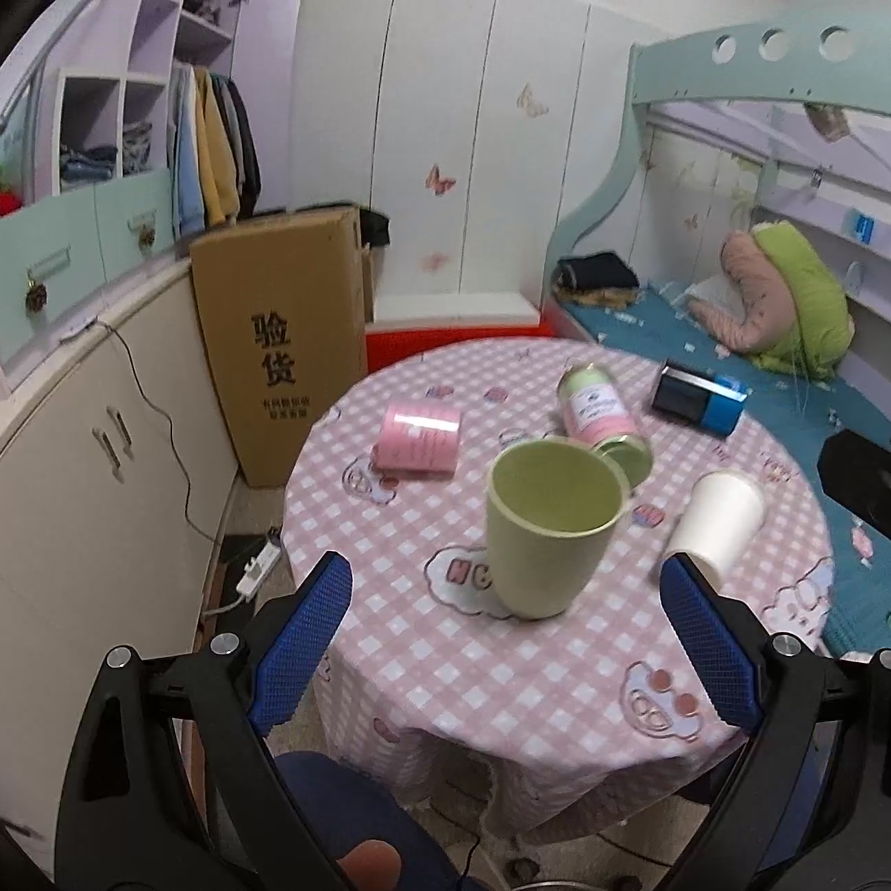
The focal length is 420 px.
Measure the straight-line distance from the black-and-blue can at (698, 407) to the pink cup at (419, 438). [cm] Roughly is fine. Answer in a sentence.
The distance from the black-and-blue can to the pink cup at (419, 438) is 32 cm.

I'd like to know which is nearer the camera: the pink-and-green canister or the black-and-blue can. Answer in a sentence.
Looking at the pink-and-green canister and the black-and-blue can, what sits nearer the lens is the pink-and-green canister.

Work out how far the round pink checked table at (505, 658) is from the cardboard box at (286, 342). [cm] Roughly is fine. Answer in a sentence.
Taking depth into account, the round pink checked table and the cardboard box are 104 cm apart.

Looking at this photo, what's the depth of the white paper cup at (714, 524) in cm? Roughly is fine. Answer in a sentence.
By my estimate, the white paper cup at (714, 524) is 28 cm from the camera.

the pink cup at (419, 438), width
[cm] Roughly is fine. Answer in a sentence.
To grasp the pink cup at (419, 438), the gripper must open about 7 cm.

